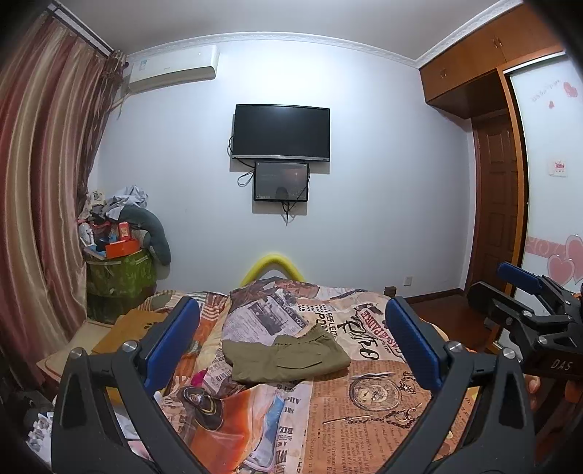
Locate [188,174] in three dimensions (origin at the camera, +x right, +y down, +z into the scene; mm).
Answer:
(-806, -473, 1565)

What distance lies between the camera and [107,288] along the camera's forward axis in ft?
3.761

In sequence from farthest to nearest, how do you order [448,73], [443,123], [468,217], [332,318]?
[468,217], [443,123], [448,73], [332,318]

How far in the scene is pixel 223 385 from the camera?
0.449 metres

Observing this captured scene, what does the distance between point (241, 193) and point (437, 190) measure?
71.00 inches

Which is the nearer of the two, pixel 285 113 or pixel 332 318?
pixel 332 318

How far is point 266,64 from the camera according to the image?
148.3 centimetres

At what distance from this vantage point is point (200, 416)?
0.315 meters

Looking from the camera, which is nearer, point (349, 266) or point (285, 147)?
point (285, 147)

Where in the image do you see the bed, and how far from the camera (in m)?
(383, 394), 0.404 m

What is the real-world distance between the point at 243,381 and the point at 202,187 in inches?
57.38

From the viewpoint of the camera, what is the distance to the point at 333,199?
172.3 cm

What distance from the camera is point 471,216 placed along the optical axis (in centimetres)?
189.9

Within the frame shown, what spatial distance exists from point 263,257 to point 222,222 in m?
0.419

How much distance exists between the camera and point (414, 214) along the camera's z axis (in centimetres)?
183.5

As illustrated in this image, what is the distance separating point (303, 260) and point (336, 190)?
2.004 feet

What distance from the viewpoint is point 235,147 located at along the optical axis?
150.8 cm

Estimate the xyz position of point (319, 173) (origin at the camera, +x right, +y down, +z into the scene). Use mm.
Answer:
(206, -478, 1678)

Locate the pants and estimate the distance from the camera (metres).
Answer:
[288, 359], 0.528 metres
